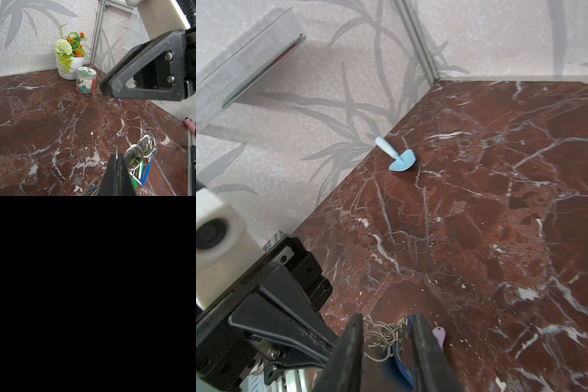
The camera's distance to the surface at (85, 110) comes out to 437 mm.
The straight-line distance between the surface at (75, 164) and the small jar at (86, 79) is 296 mm.
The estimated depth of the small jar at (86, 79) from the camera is 477 mm.
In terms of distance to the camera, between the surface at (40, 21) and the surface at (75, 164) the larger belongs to the surface at (40, 21).
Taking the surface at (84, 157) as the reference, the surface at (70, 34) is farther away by 224 mm.
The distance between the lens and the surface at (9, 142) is 303 mm.
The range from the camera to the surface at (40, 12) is 508 mm.
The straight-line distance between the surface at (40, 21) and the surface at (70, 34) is 128 mm.
